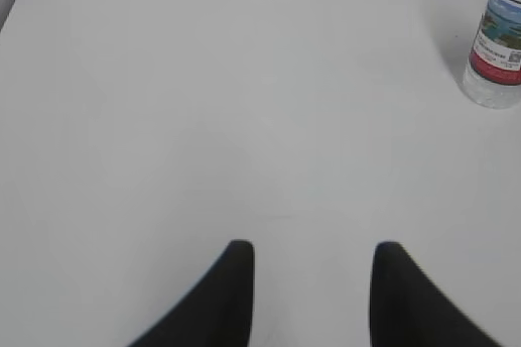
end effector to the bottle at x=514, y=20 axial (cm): 31.9
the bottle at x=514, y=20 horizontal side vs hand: right
